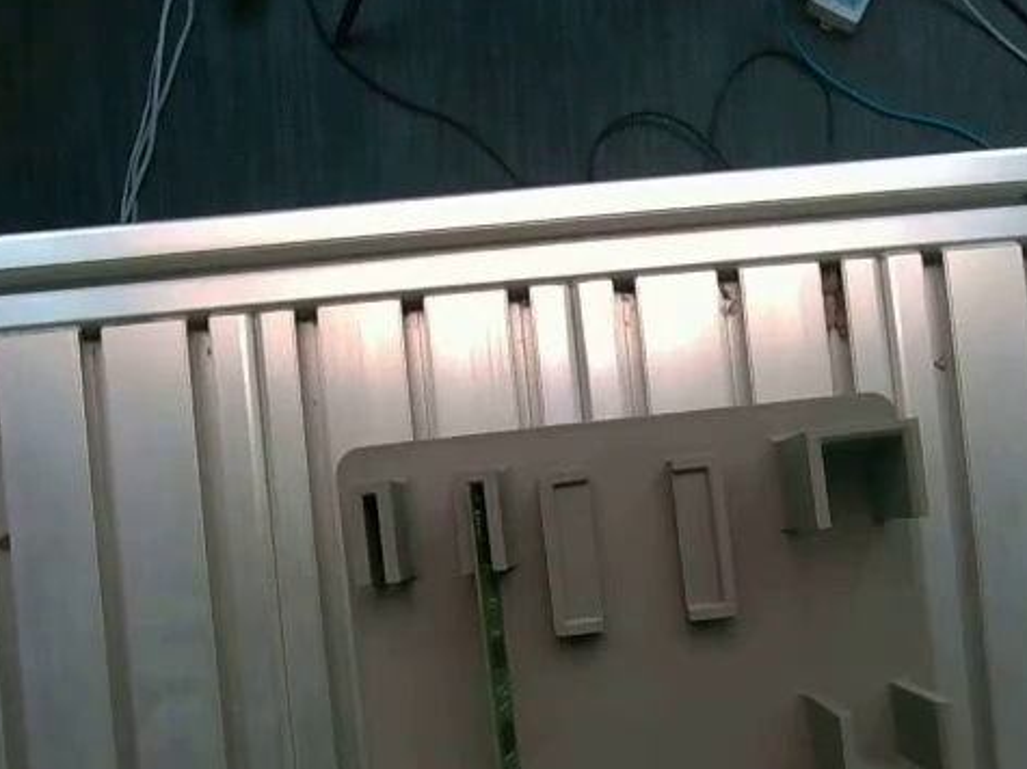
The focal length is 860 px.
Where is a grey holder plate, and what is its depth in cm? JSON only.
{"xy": [710, 584], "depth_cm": 30.4}
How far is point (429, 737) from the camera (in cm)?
30.9
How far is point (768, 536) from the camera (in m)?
0.31
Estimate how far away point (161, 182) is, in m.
1.14
